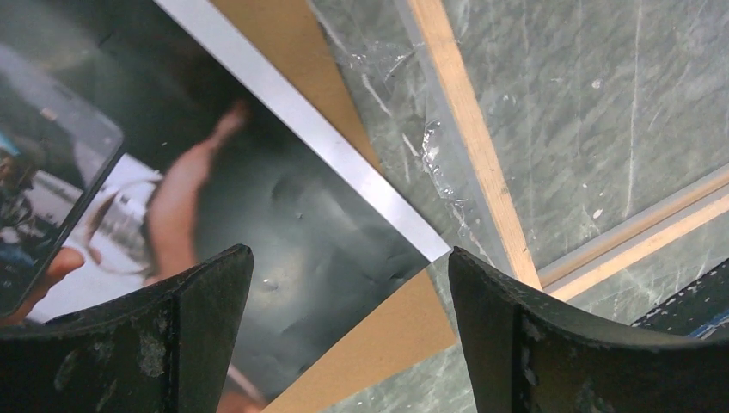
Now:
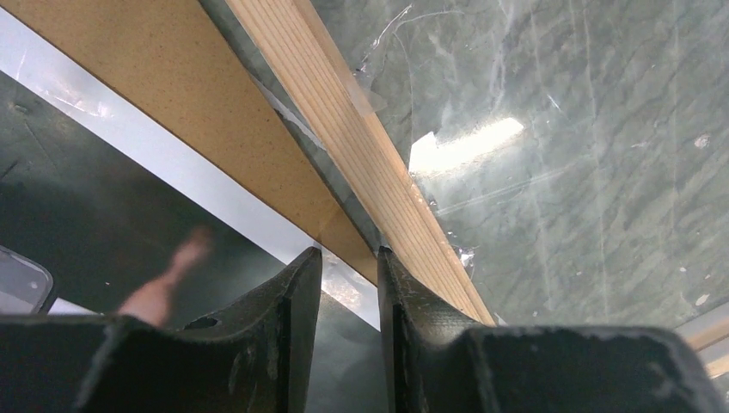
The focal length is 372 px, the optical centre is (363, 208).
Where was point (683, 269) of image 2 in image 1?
[584, 186]
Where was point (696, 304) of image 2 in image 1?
[593, 216]
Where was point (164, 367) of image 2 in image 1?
on the gripper
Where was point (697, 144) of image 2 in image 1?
[594, 85]
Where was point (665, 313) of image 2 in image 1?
[572, 222]
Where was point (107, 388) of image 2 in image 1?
on the gripper
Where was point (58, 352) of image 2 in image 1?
on the gripper
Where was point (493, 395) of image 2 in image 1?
on the gripper
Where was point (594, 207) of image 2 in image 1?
[525, 124]
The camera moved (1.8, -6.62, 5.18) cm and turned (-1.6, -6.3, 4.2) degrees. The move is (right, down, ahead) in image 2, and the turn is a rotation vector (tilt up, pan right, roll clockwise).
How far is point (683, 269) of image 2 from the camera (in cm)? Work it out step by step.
Same point in image 1: (584, 186)
Lens distortion: small
With the camera's turn undone = (584, 186) rotated by (1.6, 6.3, -4.2) degrees = (641, 154)
Parallax in y = 154 - 269 = -115 px
Pixels from centre = 154 - 208 = -54 px
Depth = (focal length × move down - pixels from centre × move ahead) / parallax = (372 × (-6.62) - (-54) × 5.18) / (-115) = (-2462.64 - (-279.72)) / (-115) = -2182.92 / (-115) = 19.0 cm
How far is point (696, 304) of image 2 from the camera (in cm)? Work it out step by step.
Same point in image 1: (593, 216)
Lens distortion: small
With the camera's turn undone = (593, 216) rotated by (1.6, 6.3, -4.2) degrees = (654, 186)
Parallax in y = 186 - 304 = -118 px
Pixels from centre = 186 - 208 = -22 px
Depth = (focal length × move down - pixels from centre × move ahead) / parallax = (372 × (-6.62) - (-22) × 5.18) / (-118) = (-2462.64 - (-113.96)) / (-118) = -2348.68 / (-118) = 19.9 cm
